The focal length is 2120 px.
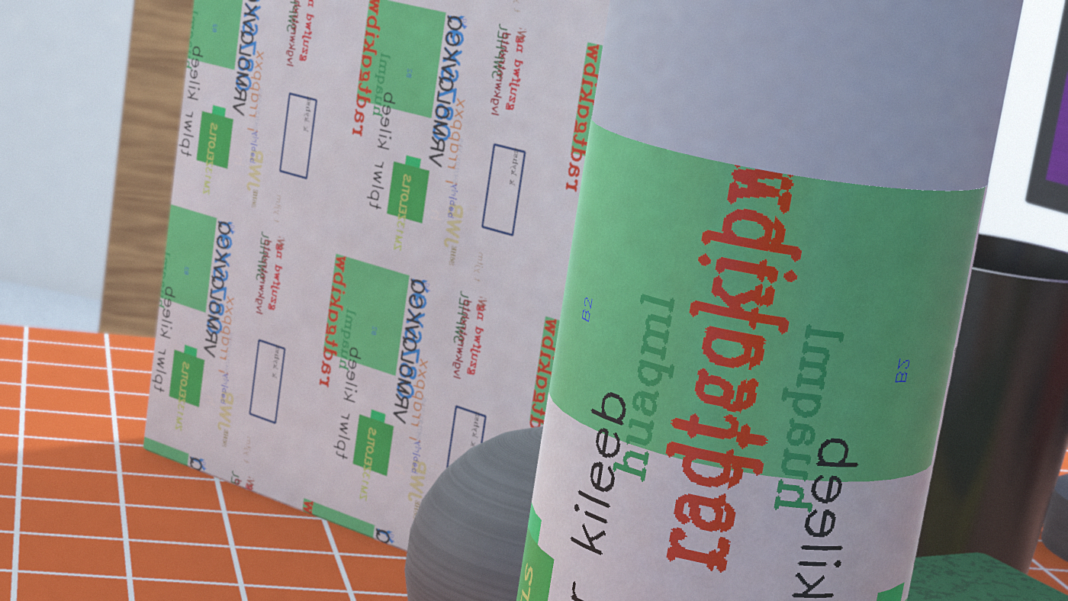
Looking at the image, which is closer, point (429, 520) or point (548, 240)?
point (429, 520)

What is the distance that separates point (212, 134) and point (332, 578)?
14.2 centimetres

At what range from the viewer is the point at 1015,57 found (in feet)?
10.501

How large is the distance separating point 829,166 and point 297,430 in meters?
0.285

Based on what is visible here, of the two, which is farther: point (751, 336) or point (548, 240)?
point (548, 240)

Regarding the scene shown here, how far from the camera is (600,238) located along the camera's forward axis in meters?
0.389

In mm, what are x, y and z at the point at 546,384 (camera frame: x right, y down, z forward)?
(3, 22, 565)

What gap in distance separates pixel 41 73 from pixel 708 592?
10.854 ft

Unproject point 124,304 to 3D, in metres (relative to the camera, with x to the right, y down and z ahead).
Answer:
(-0.346, 0.004, 1.790)

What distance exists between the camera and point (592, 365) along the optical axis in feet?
1.281

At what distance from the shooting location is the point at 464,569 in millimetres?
474

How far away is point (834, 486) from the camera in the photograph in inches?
14.96

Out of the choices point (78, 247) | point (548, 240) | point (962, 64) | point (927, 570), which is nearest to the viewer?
point (962, 64)

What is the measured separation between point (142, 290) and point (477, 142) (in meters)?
1.260

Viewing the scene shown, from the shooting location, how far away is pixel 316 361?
61.0 centimetres

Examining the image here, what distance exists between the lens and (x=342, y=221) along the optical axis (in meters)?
0.600

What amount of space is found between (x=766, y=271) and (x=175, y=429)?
317 millimetres

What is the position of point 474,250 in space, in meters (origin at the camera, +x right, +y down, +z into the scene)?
(-0.016, -0.014, 0.574)

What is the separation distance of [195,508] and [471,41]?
157 millimetres

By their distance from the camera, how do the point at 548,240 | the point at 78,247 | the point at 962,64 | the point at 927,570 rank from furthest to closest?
the point at 78,247
the point at 548,240
the point at 927,570
the point at 962,64

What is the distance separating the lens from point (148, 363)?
29.66 inches

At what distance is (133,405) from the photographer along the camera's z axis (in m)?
0.700
